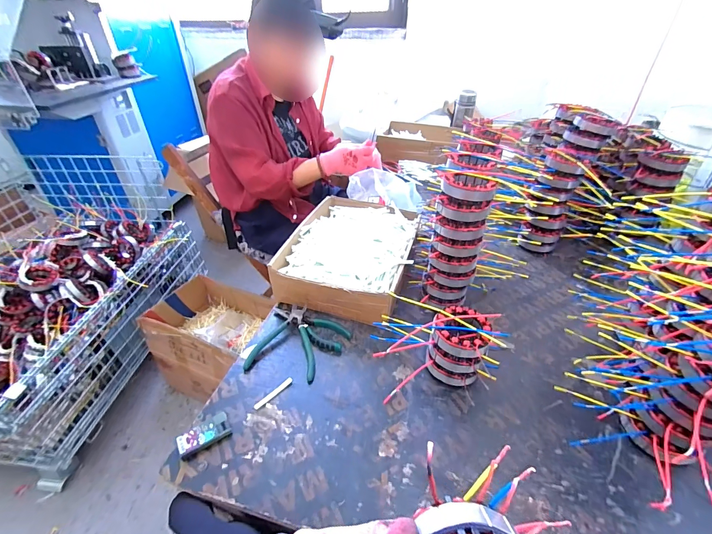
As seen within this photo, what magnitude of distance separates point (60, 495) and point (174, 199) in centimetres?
144.4

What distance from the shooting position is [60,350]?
2.861 ft

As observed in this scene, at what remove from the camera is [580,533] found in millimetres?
392

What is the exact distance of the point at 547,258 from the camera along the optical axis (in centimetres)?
82.2

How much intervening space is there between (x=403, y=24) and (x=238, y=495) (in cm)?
203.8

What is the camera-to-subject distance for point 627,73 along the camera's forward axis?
130.3 centimetres

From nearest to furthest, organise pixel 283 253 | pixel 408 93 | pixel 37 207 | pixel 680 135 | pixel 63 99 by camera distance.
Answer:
pixel 283 253, pixel 680 135, pixel 63 99, pixel 37 207, pixel 408 93

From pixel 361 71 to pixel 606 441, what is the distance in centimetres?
194.8

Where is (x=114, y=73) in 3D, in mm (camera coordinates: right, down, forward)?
(-1016, -813, 1433)

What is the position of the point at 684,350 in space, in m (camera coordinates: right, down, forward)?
(0.395, 0.101, 0.409)

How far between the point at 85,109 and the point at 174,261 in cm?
73.1

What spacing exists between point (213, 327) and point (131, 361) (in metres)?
0.301

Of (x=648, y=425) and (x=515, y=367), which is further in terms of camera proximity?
(x=515, y=367)

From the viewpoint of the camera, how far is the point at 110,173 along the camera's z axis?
1.231m

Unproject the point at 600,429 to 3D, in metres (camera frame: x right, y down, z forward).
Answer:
(0.350, 0.233, 0.488)

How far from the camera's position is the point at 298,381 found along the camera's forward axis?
544 mm

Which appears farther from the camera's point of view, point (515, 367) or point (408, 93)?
point (408, 93)

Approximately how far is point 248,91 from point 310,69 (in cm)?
23.1

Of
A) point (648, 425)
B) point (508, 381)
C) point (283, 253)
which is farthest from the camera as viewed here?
point (283, 253)

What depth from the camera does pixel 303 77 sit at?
101.3cm

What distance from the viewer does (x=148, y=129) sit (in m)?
1.726

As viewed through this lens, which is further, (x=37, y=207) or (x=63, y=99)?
(x=37, y=207)

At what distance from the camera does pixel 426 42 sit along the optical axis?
1757 millimetres
